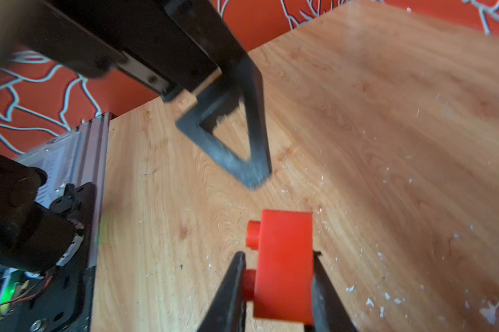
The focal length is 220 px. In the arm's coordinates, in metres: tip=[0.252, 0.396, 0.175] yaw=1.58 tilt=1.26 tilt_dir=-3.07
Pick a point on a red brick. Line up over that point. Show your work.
Red brick: at (284, 265)
Where the gripper would land: (277, 263)
Error right in the image ≈ 0.006 m
Error up in the image ≈ -0.006 m
Image right, in the arm's axes = (cos(yaw), sin(yaw)) = (cos(1.58), sin(1.58)) = (-0.009, 1.000)
Image up, in the arm's axes = (-sin(yaw), cos(yaw)) = (-1.000, -0.009)
Move = error right · image right + error up · image up = 0.006 · (-0.009, 1.000) + (-0.006) · (-1.000, -0.009) = (0.006, 0.006) m
New position = tip + move = (0.252, 0.396) + (0.006, 0.006) = (0.258, 0.402) m
Distance to move = √(0.006² + 0.006²) = 0.008 m
Already lined up (within 0.02 m)? 0.008 < 0.02, so yes
